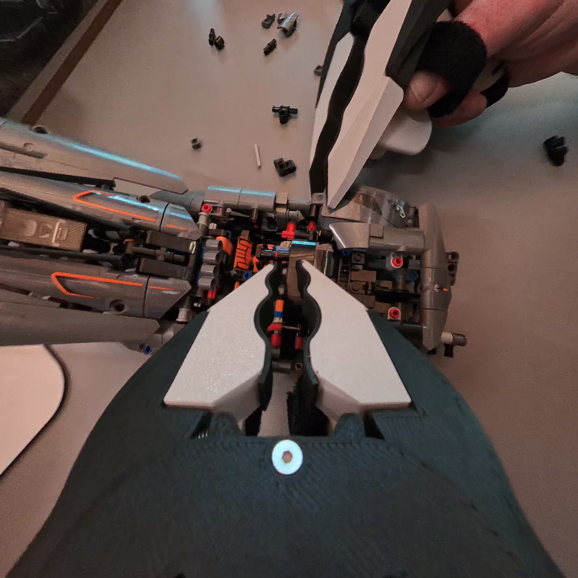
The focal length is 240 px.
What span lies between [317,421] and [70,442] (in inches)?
7.69

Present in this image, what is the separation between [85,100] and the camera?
26.2 cm

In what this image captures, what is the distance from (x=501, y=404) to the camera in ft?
0.53

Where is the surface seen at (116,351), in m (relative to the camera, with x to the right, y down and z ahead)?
(-0.143, 0.052, 0.201)

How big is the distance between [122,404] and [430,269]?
153mm

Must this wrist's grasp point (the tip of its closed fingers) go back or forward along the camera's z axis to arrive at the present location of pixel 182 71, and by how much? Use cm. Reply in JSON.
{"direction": "forward", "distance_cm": 10.2}

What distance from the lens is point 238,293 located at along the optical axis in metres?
0.10

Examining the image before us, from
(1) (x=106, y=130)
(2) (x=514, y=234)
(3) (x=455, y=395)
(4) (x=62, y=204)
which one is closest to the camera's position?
(3) (x=455, y=395)

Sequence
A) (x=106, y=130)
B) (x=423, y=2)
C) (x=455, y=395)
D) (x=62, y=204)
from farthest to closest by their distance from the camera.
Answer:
1. (x=106, y=130)
2. (x=62, y=204)
3. (x=423, y=2)
4. (x=455, y=395)

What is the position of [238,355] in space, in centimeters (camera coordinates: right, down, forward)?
(-1.6, 2.1, 7.6)

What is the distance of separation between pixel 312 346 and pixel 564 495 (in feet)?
0.67

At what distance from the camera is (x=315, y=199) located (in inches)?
6.33

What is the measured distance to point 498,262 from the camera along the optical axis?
7.07 inches

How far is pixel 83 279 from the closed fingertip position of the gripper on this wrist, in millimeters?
108

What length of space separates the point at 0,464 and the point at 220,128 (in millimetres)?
335

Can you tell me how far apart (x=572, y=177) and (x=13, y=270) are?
14.22 inches

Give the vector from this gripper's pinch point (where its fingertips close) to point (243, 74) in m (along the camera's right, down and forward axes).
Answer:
(-0.046, -0.200, 0.092)

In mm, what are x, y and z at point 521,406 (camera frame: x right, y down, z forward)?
(153, 78, 160)

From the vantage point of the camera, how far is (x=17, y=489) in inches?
7.37

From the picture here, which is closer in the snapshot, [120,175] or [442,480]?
[442,480]

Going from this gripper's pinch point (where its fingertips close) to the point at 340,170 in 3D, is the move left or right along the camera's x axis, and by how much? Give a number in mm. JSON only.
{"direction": "right", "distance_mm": 30}

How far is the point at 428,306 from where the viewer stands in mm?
137

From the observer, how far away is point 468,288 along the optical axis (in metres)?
0.18

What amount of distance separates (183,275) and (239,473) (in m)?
0.11

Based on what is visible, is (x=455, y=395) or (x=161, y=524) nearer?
(x=161, y=524)

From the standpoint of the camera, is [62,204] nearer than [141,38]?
Yes

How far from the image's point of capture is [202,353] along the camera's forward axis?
3.02 inches
